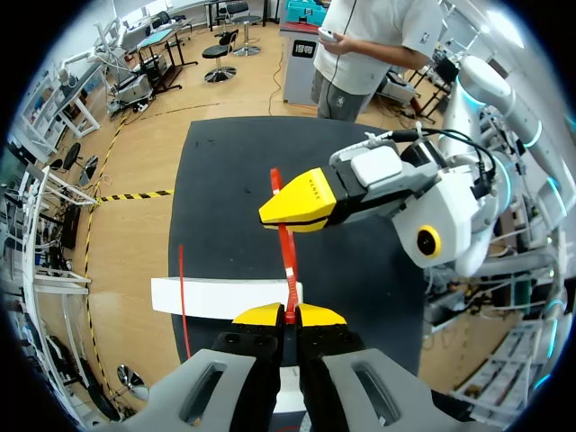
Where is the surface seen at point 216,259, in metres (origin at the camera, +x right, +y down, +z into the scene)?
(-0.170, 0.083, 0.398)

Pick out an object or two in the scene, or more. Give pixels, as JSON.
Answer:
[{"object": "short red tape strand", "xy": [288, 257]}]

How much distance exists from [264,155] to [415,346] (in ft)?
2.37

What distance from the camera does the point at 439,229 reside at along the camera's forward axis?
115mm

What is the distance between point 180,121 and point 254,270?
65.44 inches

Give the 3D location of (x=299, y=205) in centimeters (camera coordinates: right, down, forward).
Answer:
(0.4, -1.0, 11.5)

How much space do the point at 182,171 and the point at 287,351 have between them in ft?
1.71

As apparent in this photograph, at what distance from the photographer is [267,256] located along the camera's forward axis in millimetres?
416

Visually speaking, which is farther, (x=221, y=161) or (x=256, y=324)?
(x=221, y=161)

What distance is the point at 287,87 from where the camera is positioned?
1325 millimetres

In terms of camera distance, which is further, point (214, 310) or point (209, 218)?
point (209, 218)

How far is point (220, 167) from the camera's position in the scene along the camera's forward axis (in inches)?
17.83

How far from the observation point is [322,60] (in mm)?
525

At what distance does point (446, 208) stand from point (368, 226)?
37.3cm

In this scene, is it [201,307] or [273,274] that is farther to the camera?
[273,274]

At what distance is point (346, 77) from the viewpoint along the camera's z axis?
1.679 feet

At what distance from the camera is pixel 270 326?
0.247 feet

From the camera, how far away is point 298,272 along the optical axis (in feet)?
1.37
